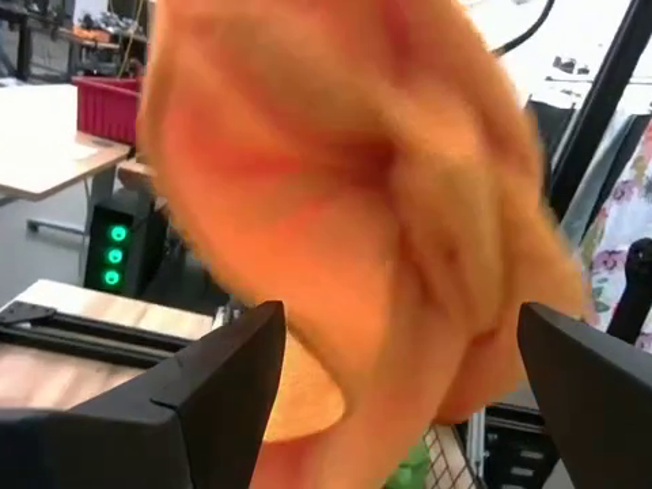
Prompt: Point to any towel, then give the depth in centimeters. Don't guess: give "NOT_FOUND" if it isn't shown.
Response: x=352, y=190, 13.2 cm

